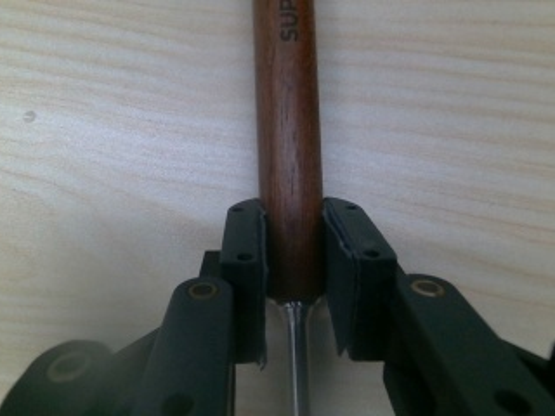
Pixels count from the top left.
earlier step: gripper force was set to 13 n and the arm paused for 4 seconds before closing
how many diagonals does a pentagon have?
five diagonals
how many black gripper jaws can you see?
two
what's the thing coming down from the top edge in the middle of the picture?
a brown wooden handle
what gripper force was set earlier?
the gripper force was set to 13 n.
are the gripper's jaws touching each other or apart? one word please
apart
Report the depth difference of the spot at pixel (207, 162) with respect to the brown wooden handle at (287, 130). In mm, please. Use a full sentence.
How much farther the spot at pixel (207, 162) is than the brown wooden handle at (287, 130) from the camera: 27 millimeters.
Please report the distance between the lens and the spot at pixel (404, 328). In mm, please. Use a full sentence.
The distance between the lens and the spot at pixel (404, 328) is 65 millimeters.
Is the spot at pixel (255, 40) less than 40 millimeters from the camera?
No.
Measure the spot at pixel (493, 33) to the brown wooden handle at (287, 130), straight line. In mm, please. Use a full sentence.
The spot at pixel (493, 33) and the brown wooden handle at (287, 130) sit about 79 millimeters from each other.
